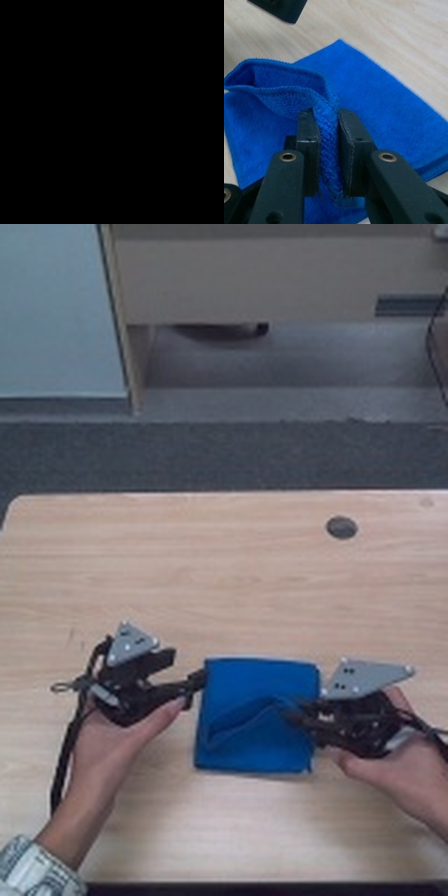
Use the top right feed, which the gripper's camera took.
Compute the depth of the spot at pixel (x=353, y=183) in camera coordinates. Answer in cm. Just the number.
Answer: 7.5
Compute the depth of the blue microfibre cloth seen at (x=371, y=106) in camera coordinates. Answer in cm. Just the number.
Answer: 16.4
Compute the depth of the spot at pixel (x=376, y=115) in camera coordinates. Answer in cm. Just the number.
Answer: 16.0
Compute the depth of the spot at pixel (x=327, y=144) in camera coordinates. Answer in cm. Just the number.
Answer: 8.8
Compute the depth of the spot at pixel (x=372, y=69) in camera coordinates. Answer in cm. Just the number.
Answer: 18.5
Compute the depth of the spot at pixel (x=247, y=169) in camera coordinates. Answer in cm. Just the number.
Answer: 14.0
